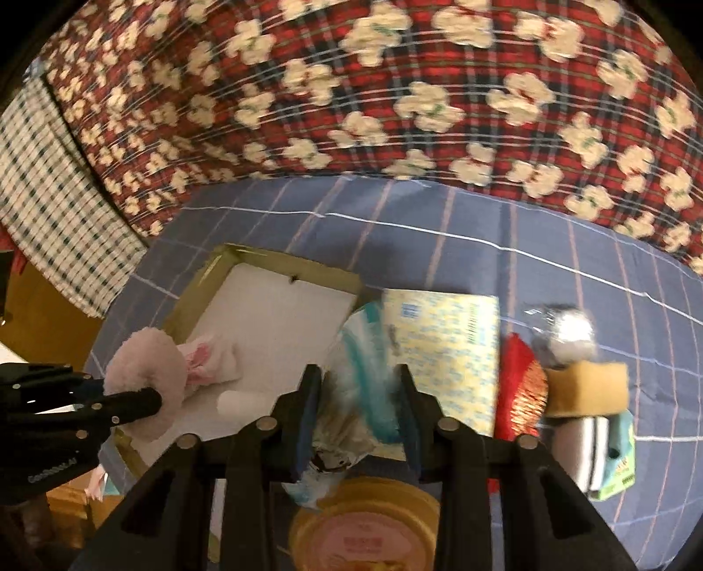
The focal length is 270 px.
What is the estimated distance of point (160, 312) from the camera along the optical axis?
32.8cm

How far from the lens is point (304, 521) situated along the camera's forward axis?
0.134 meters

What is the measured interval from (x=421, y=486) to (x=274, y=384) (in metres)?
0.158

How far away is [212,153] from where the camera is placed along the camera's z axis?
414mm

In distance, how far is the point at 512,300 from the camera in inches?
9.46

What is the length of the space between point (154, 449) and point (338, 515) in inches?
8.29

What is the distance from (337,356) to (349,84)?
30.5cm

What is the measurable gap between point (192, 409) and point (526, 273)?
1.275 feet

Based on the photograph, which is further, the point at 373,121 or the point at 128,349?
the point at 373,121

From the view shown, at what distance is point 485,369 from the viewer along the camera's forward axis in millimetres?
162

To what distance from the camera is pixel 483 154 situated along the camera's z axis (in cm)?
27.9

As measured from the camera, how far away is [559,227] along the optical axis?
0.903ft

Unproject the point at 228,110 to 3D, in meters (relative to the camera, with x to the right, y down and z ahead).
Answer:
(-0.193, -0.293, 0.302)

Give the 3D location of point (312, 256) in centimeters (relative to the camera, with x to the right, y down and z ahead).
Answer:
(-5.0, -5.5, 31.9)

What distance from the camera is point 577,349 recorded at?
0.185 metres

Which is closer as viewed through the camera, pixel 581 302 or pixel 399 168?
pixel 581 302

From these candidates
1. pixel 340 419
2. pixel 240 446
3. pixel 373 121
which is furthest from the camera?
pixel 373 121
